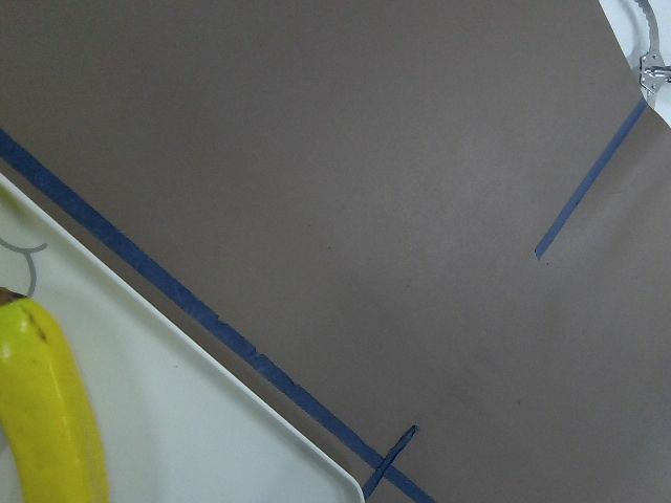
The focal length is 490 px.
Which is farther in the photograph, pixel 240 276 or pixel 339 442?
pixel 339 442

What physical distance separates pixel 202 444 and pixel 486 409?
22.6 centimetres

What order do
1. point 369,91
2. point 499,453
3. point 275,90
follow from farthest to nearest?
1. point 499,453
2. point 369,91
3. point 275,90

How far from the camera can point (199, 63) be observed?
0.874 ft

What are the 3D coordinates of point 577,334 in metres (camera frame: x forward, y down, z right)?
(0.435, 0.072, 0.215)

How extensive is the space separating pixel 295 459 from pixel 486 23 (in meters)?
0.333

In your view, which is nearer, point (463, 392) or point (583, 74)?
point (463, 392)

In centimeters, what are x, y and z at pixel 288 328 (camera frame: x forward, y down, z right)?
(30.5, 4.6, -3.0)

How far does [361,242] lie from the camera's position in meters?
0.324

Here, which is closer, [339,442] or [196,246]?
[196,246]

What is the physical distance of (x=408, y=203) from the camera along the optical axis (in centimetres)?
33.9

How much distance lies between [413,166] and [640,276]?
0.287 meters

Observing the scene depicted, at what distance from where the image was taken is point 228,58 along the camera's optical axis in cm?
27.3

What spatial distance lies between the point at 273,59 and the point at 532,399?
340 mm

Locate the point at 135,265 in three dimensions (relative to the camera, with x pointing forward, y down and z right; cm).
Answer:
(26.1, 0.6, -10.7)

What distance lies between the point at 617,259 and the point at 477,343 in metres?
0.178

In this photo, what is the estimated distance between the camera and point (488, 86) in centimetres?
36.2

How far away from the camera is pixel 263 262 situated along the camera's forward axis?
294 mm

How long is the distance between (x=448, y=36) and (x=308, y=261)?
187 mm

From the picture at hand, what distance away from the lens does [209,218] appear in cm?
27.6

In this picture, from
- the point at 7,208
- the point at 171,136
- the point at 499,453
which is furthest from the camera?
the point at 499,453

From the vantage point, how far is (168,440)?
0.275m

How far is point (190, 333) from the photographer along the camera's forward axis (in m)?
0.278
